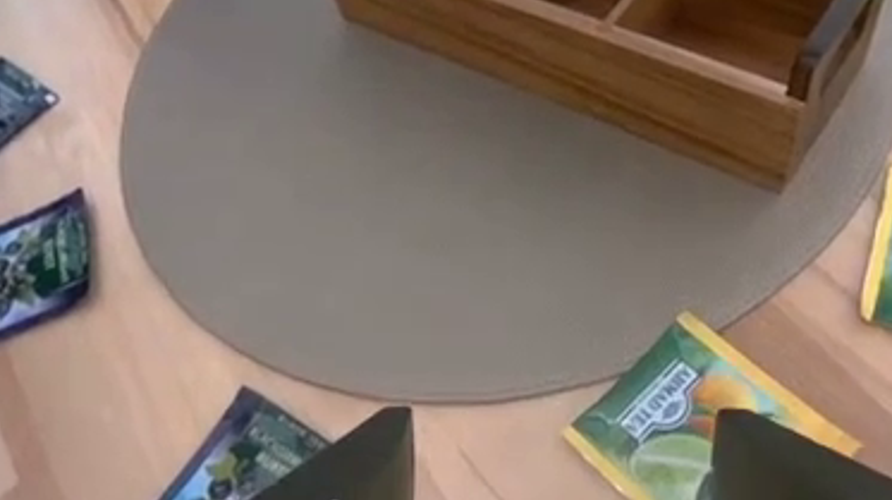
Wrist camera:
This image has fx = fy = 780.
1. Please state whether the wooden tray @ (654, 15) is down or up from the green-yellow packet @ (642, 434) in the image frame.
up
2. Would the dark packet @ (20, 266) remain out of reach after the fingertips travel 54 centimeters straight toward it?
no
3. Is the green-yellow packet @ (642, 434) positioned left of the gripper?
no
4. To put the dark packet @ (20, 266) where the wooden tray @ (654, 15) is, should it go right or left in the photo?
right
